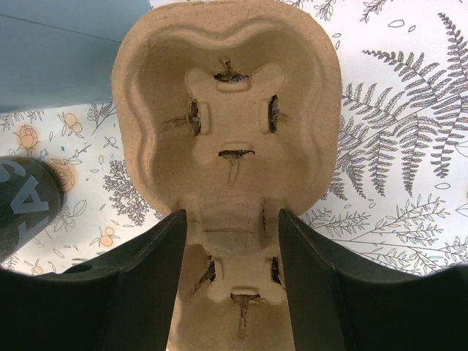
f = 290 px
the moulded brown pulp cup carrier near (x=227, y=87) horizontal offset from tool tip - 0.3 cm to the left
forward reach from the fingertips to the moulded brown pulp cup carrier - 6.5 cm
